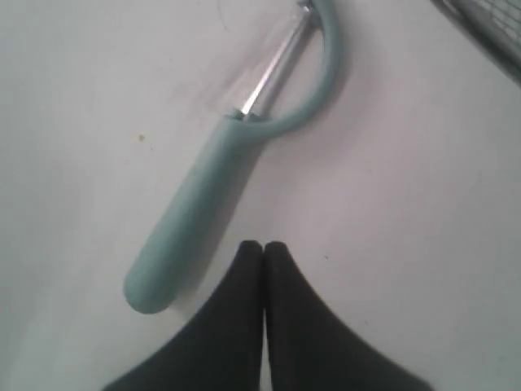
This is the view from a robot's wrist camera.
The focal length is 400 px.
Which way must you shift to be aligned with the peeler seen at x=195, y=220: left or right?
Left, I think.
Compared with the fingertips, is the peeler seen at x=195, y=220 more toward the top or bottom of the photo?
The peeler seen at x=195, y=220 is nearer the top of the photo than the fingertips.
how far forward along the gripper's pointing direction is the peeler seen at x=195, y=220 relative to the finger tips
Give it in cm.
About 6.2 cm, forward only.
